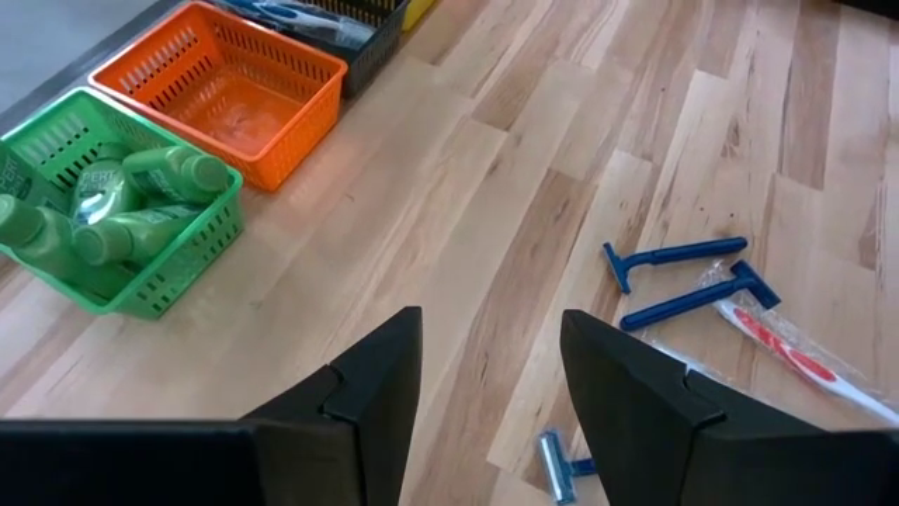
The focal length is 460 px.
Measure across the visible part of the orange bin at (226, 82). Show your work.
Physical size: about 15.3 cm
Edge pixels: (150, 31), (320, 137)
Apparent size = sqrt((320 - 150)^2 + (137 - 31)^2) = 200 px
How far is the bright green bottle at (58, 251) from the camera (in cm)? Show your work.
Physical size: about 2.9 cm
Edge pixels: (47, 273), (73, 223)
Apparent size = sqrt((73 - 47)^2 + (273 - 223)^2) = 56 px
Distance = focal length * physical size / apparent size = 460 * 2.9 / 56 = 23.8 cm
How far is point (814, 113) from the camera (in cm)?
43.5
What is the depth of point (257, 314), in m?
0.308
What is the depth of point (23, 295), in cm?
30.3
